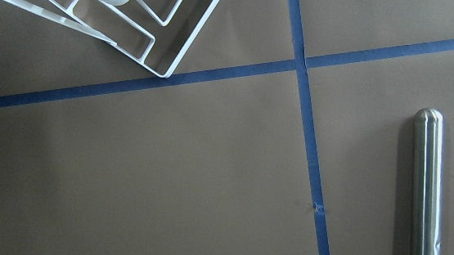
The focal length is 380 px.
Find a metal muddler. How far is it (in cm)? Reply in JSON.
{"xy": [429, 125], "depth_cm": 33.3}
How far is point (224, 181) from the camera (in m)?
0.348
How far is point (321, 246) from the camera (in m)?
0.350
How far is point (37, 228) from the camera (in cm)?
35.1
